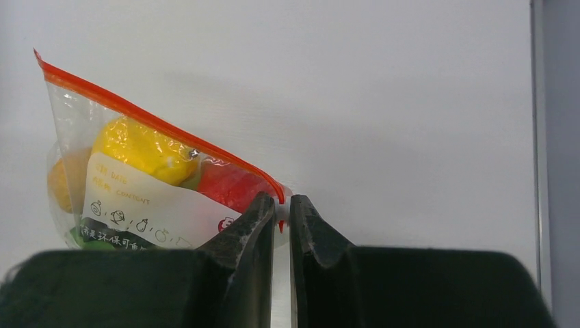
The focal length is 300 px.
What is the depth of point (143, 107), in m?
0.394
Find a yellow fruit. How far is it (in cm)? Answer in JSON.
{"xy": [129, 141], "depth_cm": 18.7}
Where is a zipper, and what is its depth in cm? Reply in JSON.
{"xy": [57, 76], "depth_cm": 19.5}
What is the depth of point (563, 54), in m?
0.370
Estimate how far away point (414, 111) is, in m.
0.367
